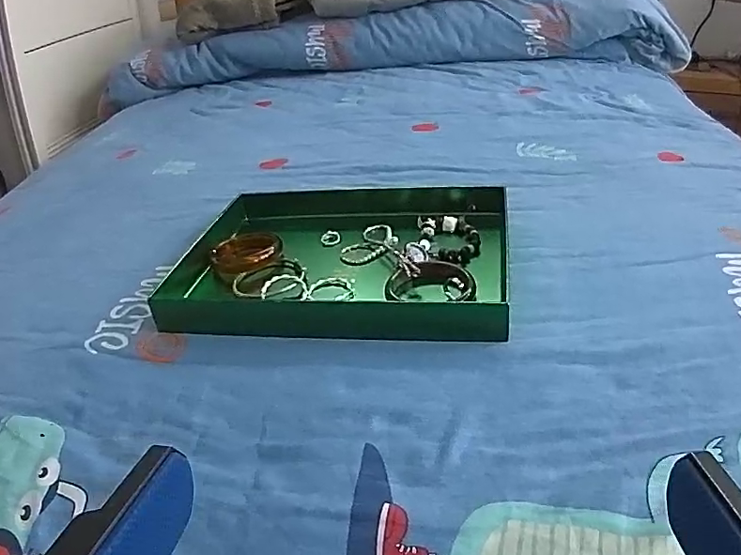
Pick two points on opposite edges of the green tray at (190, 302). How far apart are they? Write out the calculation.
Actual size: about 31.0 cm
Edges: (177, 263), (506, 263)
Size in the image = 506 - 177 = 329 px
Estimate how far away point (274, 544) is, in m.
0.29
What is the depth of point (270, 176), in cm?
77.1
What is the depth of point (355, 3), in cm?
131.0
